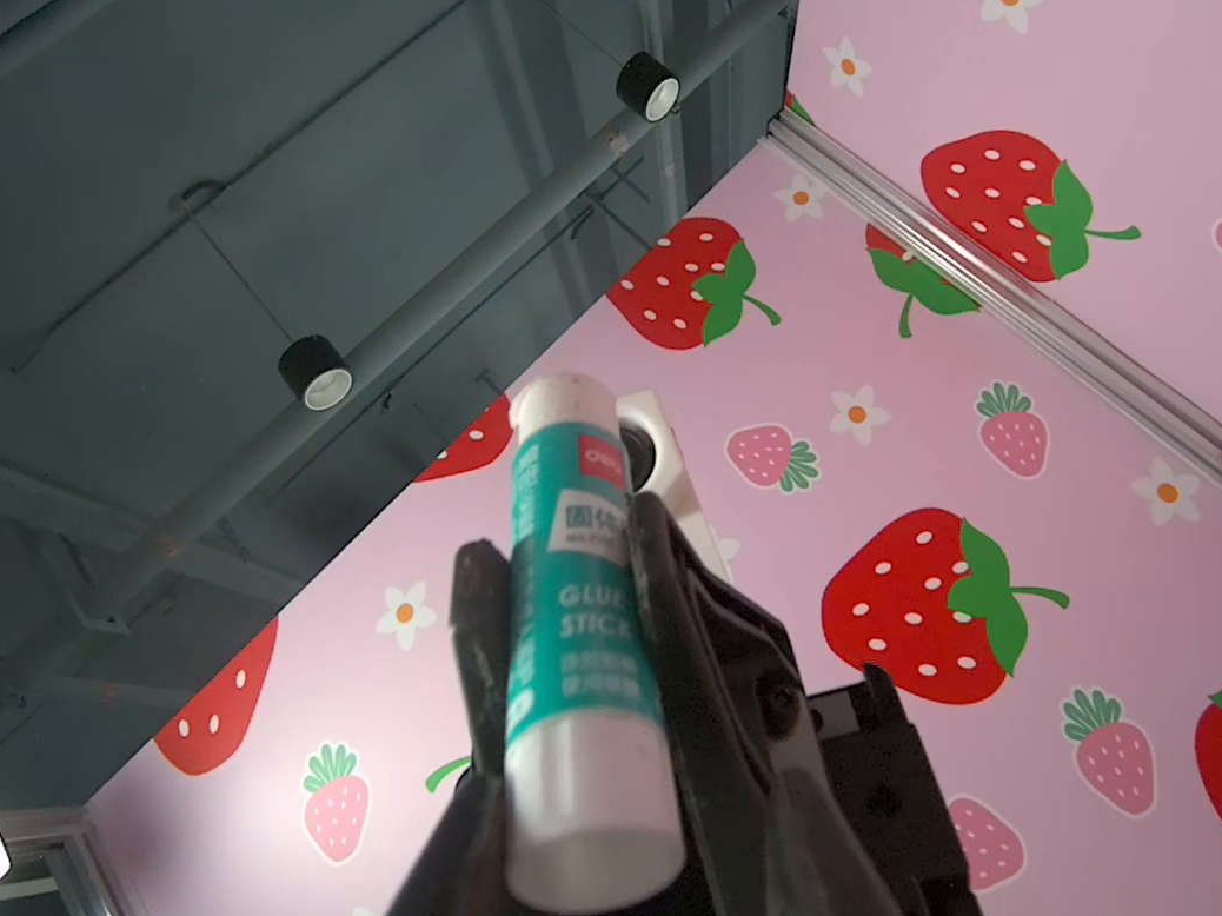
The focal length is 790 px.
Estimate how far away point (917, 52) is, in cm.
74.9
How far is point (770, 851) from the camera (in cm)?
9.8
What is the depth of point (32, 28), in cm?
137.8
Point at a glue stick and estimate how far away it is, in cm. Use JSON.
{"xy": [595, 858], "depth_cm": 8.2}
